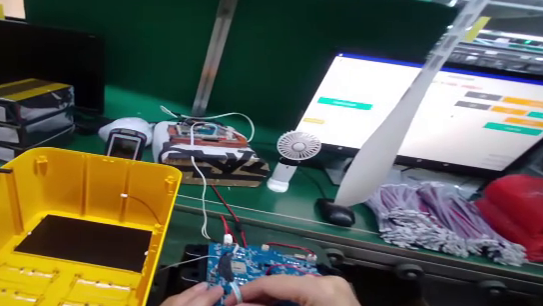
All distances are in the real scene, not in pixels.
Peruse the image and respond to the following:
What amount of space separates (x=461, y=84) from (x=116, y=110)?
0.83m

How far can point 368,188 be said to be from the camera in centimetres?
47.1

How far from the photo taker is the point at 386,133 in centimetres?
42.0

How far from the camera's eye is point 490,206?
87.8cm

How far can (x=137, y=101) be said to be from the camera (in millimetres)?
936

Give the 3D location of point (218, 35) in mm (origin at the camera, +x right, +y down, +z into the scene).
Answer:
(-138, -402, 814)

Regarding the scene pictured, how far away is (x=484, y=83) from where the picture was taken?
81.5 centimetres

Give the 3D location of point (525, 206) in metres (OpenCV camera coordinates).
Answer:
(0.480, 0.142, 0.799)

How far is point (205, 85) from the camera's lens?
89.2 cm

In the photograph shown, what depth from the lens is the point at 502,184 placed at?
870mm

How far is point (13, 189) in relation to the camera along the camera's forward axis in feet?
1.19

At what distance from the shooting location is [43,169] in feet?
1.40

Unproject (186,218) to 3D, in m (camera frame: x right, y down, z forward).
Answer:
(-0.169, 0.174, 0.612)
